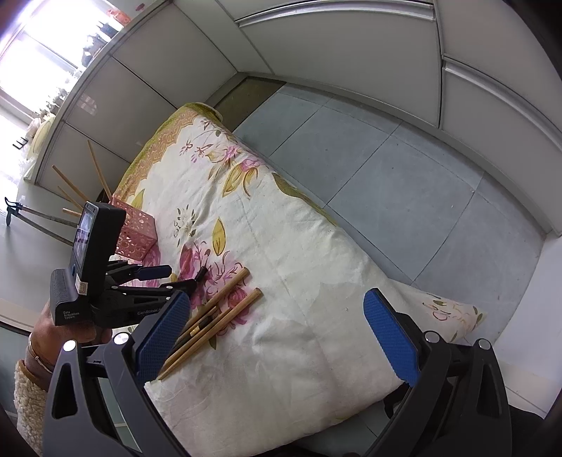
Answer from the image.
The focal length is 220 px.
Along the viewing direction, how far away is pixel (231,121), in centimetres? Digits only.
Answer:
95
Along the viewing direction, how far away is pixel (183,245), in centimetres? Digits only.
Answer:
30
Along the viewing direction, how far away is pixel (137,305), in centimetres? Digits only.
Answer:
15
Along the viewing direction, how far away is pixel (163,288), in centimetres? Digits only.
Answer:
21
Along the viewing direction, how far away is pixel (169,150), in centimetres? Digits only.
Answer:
45
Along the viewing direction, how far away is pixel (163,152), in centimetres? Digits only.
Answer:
47
